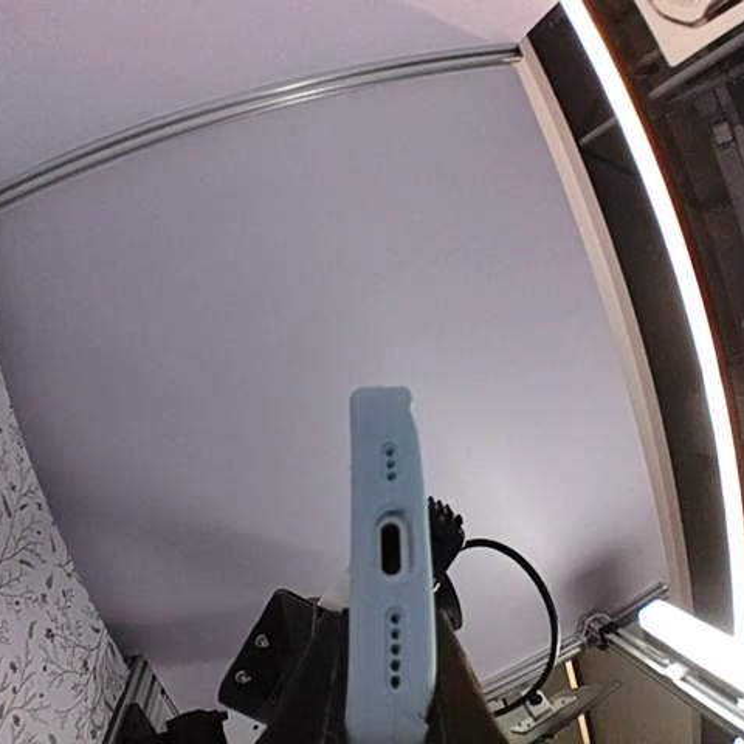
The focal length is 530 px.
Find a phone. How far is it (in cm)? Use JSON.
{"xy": [391, 605], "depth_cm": 7.0}
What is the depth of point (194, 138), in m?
0.704
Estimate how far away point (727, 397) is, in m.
1.865
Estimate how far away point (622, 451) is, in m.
0.862
